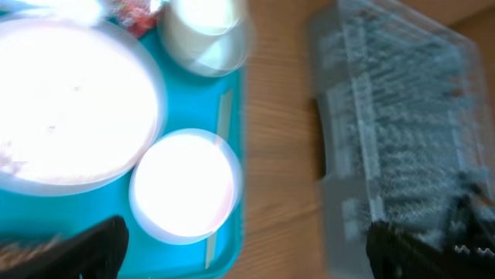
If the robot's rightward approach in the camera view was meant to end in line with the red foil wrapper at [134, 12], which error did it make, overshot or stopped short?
overshot
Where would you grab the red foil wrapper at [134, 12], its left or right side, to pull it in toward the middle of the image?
right
